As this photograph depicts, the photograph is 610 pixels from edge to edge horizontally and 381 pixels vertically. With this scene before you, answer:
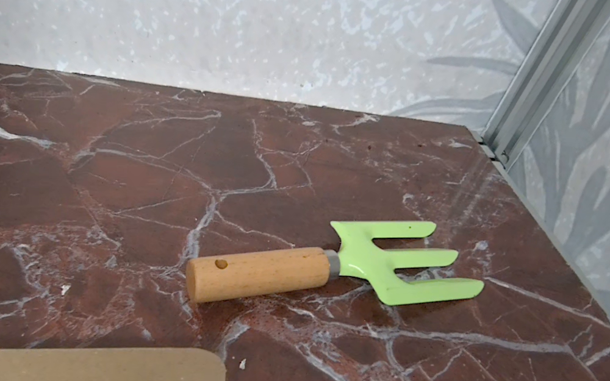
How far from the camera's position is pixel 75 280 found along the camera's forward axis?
0.681 feet

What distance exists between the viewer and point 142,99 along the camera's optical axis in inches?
14.53

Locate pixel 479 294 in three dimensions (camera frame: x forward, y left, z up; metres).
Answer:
(0.281, -0.113, -0.066)

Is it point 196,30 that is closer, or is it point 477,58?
point 196,30

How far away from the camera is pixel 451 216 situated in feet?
1.128

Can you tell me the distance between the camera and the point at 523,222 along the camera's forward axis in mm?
360

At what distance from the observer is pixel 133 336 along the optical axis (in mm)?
192

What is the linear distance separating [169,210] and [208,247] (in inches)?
1.60

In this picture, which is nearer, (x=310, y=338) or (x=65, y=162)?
(x=310, y=338)

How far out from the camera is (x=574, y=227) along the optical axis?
430 mm

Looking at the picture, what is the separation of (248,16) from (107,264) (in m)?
0.281

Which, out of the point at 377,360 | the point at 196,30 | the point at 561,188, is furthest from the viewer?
the point at 561,188

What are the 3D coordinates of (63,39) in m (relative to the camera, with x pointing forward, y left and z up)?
(0.396, 0.235, 0.134)

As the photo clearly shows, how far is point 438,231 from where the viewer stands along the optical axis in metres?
0.324

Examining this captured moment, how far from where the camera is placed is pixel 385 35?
1.487ft

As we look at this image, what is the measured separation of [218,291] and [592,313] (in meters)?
0.253

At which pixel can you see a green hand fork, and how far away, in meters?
(337, 270), 0.244 meters

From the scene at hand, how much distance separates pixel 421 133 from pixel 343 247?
217 mm
